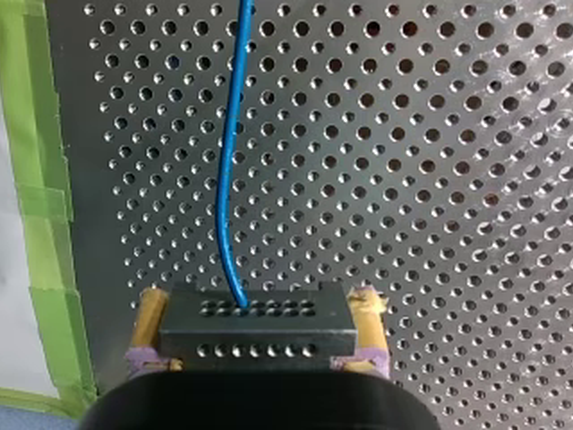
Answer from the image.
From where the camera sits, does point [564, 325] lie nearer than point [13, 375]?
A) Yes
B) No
A) Yes
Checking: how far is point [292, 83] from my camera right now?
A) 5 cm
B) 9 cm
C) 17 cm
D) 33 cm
D) 33 cm
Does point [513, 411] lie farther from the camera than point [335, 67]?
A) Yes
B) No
A) Yes
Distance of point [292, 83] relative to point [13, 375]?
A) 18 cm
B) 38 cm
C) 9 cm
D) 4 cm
B) 38 cm
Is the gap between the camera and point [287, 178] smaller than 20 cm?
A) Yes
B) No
B) No
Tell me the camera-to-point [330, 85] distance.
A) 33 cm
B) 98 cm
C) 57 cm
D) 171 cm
A) 33 cm
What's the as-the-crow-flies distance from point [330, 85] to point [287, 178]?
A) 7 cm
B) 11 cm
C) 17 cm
A) 7 cm
